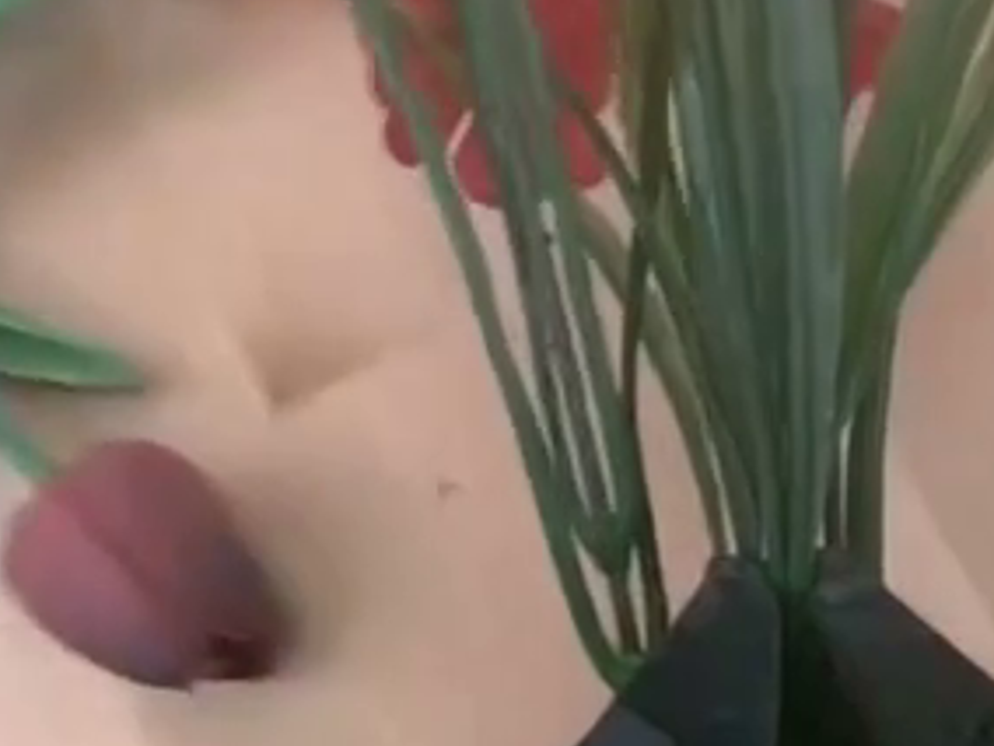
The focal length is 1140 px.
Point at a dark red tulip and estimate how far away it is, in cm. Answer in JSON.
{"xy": [131, 565], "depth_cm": 16.9}
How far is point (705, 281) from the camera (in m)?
0.108
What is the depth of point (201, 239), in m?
0.216
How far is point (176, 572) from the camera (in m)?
0.171
